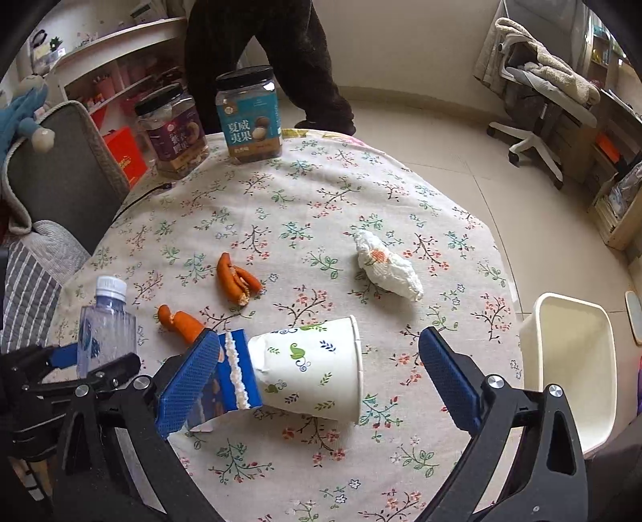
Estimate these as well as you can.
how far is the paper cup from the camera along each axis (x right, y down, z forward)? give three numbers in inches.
[-0.1, 2.7, 5.9]
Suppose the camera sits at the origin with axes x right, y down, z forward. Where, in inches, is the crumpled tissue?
[2.4, 0.2, 8.8]
